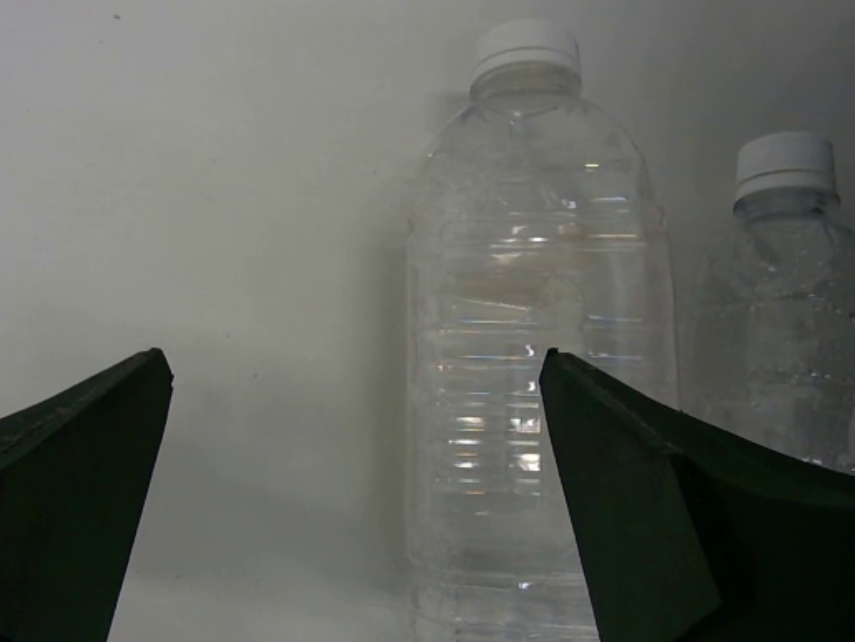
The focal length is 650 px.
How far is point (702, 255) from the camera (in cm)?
25.4
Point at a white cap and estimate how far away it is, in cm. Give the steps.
Pixel: (514, 42)
Opposite edges: (476, 51), (578, 46)
Span in pixels = √((578 − 476)² + (51 − 46)²) = 102 px
True span ≈ 3.5 cm
Distance from the camera = focal length × true span / span in pixels = 650 × 3.5 / 102 = 22.3 cm
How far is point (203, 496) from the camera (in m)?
0.258
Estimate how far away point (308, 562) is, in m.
0.248
